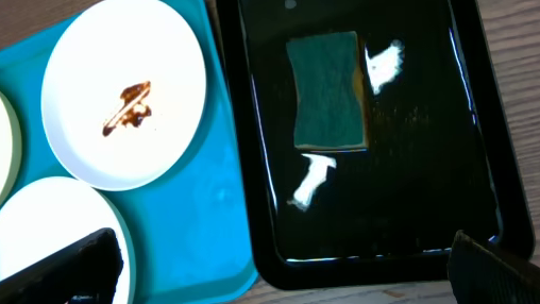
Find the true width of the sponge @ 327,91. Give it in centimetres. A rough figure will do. 5 centimetres
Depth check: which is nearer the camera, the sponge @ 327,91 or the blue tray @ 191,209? the sponge
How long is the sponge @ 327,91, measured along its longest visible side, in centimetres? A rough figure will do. 9 centimetres
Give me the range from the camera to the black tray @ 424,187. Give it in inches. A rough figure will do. 10 inches
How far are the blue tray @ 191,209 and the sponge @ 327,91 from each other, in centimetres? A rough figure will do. 16 centimetres
